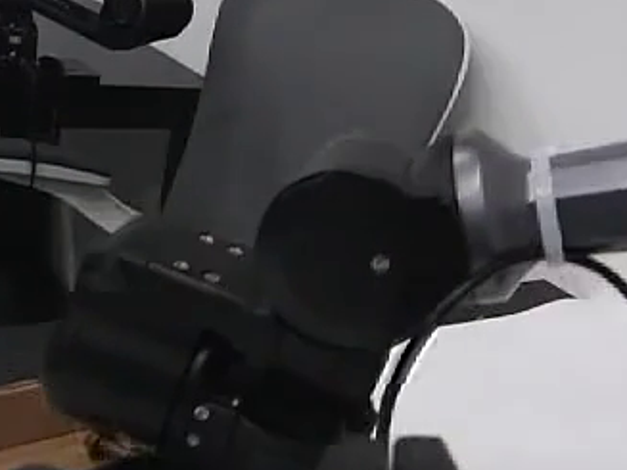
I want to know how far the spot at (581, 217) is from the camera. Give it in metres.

The distance from the camera to the spot at (581, 217) is 0.29 m.

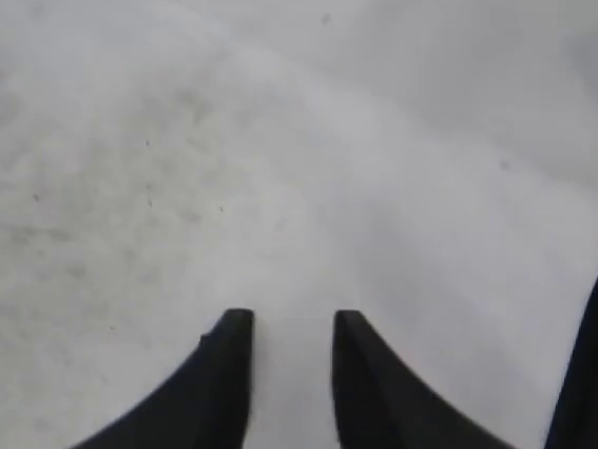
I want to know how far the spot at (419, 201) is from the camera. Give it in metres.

The distance from the camera to the spot at (419, 201) is 0.33 m.

